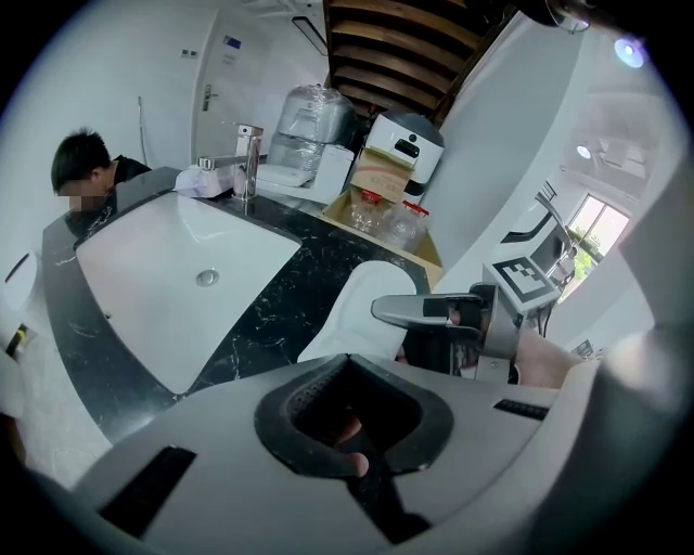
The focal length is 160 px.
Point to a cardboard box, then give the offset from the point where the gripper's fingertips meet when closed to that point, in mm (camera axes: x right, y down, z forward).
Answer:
(380, 175), offset (183, -625, 729)

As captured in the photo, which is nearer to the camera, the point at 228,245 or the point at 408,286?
the point at 408,286

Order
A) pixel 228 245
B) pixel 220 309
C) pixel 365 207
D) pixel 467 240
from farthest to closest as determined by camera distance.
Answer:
1. pixel 365 207
2. pixel 467 240
3. pixel 228 245
4. pixel 220 309

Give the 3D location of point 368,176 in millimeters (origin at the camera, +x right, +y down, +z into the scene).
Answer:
(124, -567, 850)

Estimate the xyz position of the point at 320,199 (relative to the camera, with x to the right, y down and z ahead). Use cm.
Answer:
(-15.7, -45.9, 93.9)

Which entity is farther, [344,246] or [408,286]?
[344,246]

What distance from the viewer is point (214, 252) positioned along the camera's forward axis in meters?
0.223

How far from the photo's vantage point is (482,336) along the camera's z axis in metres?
0.115

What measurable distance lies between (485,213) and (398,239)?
471 millimetres

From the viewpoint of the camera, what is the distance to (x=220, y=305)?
17.0cm

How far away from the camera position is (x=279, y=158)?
1121 mm

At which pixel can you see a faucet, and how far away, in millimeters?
(247, 164), 286 millimeters

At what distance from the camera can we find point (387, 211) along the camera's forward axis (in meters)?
0.960

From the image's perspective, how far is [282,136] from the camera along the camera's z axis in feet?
3.297

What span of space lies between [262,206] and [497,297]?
0.444 m

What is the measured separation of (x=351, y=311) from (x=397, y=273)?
0.075 m

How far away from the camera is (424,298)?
149mm

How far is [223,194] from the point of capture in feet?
1.099

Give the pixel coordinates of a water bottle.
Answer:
(405,228)

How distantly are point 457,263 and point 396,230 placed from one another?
0.408 meters
